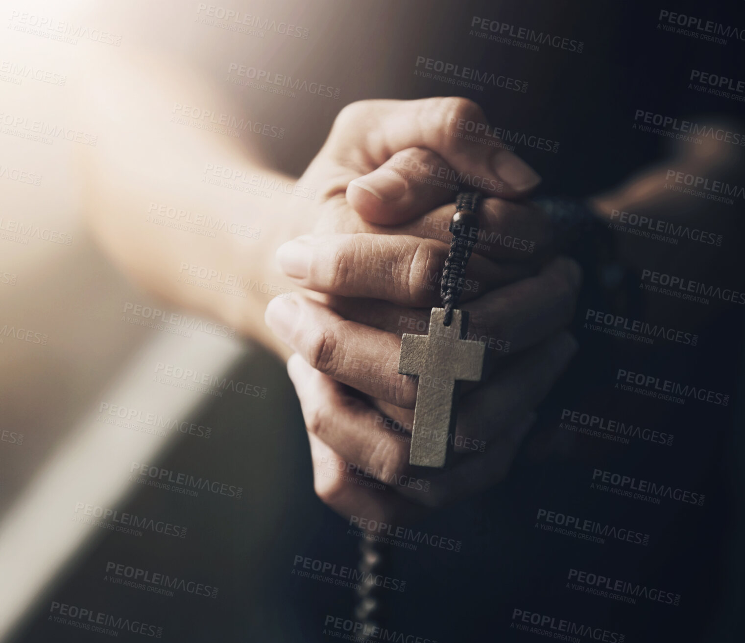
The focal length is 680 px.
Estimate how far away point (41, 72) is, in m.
0.234
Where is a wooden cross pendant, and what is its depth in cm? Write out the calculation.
Pixel: (439, 381)
Opposite edges: (425, 466), (443, 308)
Apparent size = √((443 - 425)² + (466 - 308)²) = 159 px
True size ≈ 4.4 cm
Depth = focal length × true size / apparent size = 680 × 4.4 / 159 = 18.8 cm
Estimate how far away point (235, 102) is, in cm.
22.6
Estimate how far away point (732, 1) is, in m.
0.216
